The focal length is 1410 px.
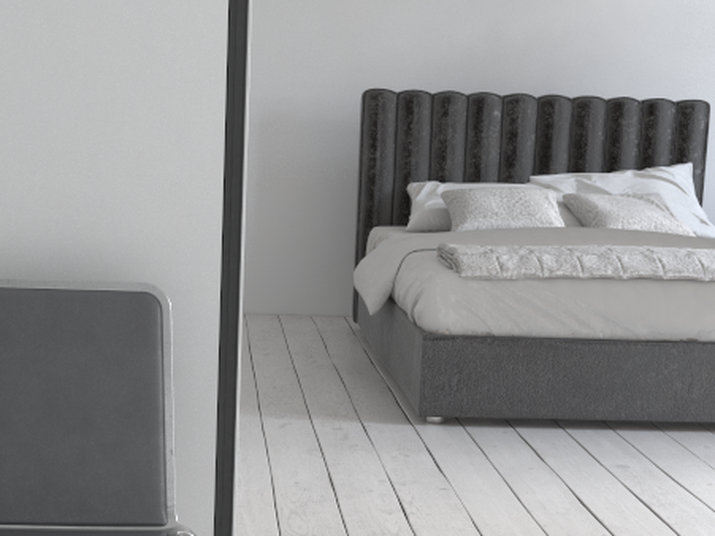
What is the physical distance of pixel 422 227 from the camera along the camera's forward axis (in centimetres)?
635

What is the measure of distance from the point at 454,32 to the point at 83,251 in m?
5.23

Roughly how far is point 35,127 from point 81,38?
0.51ft

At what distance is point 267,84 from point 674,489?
12.0 feet

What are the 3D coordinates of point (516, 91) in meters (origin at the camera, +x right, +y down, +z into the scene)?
(0.80, -0.90, 7.28)

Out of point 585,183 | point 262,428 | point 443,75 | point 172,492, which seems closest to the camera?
point 172,492

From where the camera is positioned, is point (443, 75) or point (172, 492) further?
point (443, 75)

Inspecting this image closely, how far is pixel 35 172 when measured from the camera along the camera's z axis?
2.18 meters

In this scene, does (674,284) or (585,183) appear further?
(585,183)

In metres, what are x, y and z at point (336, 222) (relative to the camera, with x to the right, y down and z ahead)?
(-0.11, -0.23, 7.27)

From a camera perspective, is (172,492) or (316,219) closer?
(172,492)

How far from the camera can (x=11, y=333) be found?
2.07m

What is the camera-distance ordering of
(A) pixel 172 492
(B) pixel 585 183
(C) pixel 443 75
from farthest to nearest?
(C) pixel 443 75, (B) pixel 585 183, (A) pixel 172 492

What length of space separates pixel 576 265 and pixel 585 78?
2670mm

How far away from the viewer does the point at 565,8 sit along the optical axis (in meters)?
7.26

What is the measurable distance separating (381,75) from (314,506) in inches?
149

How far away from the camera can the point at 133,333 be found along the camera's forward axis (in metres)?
2.09

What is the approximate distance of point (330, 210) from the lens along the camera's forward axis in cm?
725

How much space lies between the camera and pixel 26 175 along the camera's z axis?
2.18 metres

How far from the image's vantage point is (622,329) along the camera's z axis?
15.9 feet

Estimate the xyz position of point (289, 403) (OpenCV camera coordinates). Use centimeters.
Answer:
(-25, 49, 510)

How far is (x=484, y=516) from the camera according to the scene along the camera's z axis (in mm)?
3777

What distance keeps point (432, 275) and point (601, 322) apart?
1.96 ft
